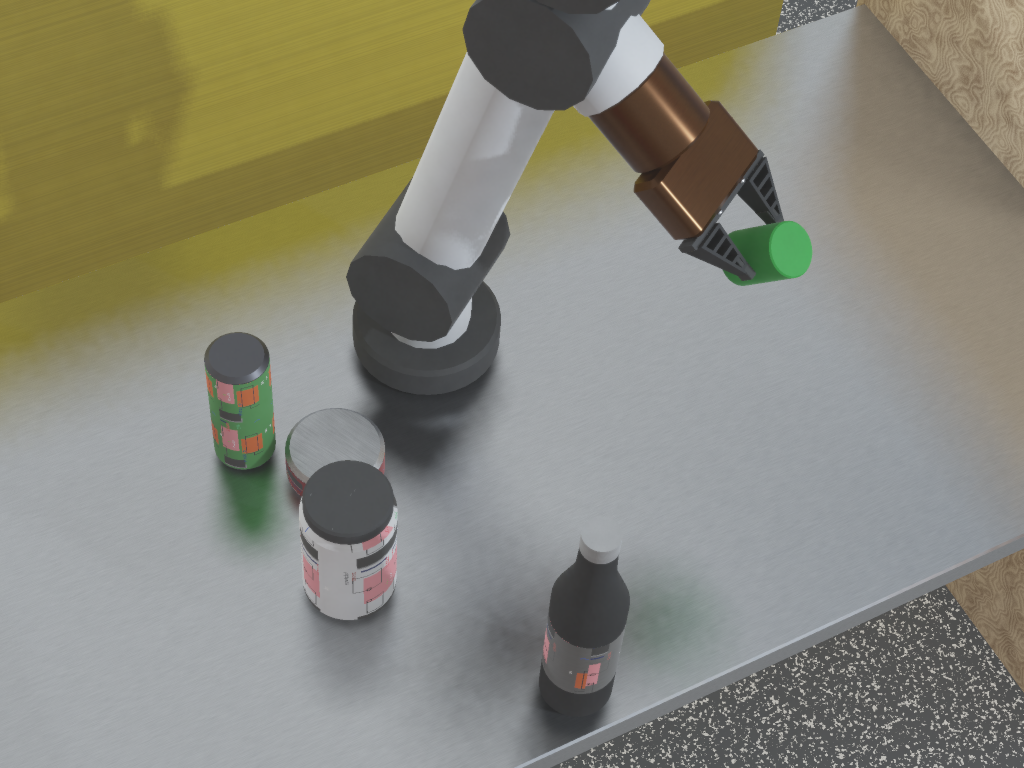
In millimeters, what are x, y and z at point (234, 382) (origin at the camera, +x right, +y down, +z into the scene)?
(-224, -1, 1602)

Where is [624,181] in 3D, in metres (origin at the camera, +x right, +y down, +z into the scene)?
(0.109, -0.197, 1.928)

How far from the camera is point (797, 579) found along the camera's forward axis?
1676 millimetres

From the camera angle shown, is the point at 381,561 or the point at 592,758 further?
the point at 592,758

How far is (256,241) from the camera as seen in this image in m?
1.859

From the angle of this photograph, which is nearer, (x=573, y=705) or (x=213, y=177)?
(x=573, y=705)

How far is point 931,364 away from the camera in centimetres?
181.8

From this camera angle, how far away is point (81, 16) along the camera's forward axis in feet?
5.881

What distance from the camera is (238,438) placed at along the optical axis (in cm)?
166.6

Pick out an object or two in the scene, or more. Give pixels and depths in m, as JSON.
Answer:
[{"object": "can", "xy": [240, 400], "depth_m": 1.621}, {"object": "cylinder", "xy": [773, 252], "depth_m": 1.472}]

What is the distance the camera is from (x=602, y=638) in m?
1.487

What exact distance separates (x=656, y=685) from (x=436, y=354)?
1.167 feet

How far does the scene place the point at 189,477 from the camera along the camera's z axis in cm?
170.2

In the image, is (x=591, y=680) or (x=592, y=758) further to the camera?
(x=592, y=758)

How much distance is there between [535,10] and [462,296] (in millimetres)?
376

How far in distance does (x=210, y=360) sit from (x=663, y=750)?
86.9 cm

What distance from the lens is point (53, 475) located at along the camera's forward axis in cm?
169.5

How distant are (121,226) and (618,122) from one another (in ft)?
2.546
